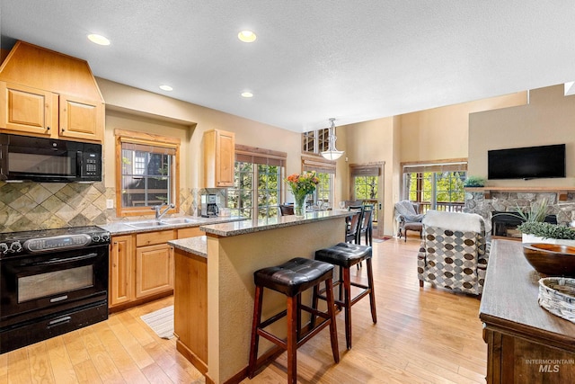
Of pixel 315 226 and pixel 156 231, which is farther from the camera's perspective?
pixel 156 231

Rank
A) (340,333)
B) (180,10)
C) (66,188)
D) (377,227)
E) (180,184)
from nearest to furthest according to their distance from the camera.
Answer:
(180,10), (340,333), (66,188), (180,184), (377,227)

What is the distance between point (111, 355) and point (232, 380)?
112 centimetres

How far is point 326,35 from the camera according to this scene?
2.18 meters

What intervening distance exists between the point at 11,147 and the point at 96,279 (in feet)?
4.75

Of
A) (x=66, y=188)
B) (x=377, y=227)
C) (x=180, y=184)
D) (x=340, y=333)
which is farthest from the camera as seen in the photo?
(x=377, y=227)

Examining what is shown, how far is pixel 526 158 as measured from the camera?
4.99m

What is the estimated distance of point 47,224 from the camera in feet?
9.12

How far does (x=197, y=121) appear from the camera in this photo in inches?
160

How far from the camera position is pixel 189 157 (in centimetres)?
417

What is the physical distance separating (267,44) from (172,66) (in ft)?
3.77

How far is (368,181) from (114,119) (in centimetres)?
677

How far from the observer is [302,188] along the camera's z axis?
2578 mm

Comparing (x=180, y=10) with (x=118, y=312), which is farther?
(x=118, y=312)

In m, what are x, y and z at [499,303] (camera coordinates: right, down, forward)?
(0.86, 0.45, 1.03)

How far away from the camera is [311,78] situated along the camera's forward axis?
9.99 feet

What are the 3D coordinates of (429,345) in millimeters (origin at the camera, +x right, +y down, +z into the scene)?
(1253, 1361, 2242)

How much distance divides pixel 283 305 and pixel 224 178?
2485 mm

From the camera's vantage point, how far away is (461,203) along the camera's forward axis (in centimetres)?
696

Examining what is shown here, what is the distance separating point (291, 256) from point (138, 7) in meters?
2.29

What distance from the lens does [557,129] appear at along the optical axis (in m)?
4.79

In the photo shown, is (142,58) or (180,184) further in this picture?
(180,184)

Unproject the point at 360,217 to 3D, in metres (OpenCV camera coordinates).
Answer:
(1.27, 0.44, 4.40)
